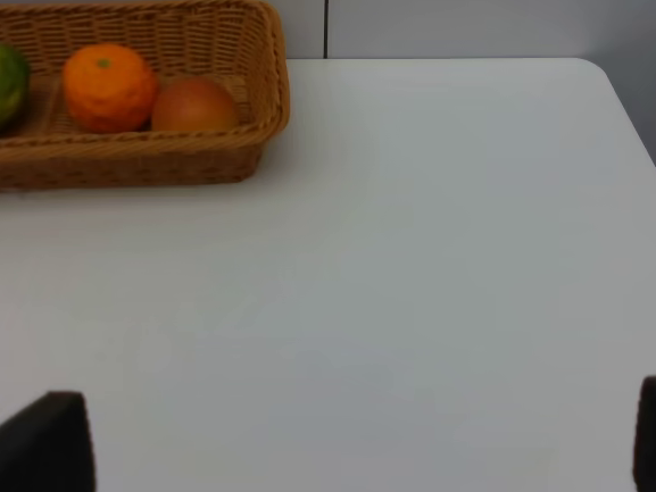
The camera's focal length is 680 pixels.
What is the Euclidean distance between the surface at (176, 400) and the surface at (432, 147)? 11.7 inches
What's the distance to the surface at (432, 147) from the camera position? 22.6 inches
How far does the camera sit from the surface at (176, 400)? 16.3 inches
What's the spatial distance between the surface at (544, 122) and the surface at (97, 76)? 14.6 inches
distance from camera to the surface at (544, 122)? 23.6 inches
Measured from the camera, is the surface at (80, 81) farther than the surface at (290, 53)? no
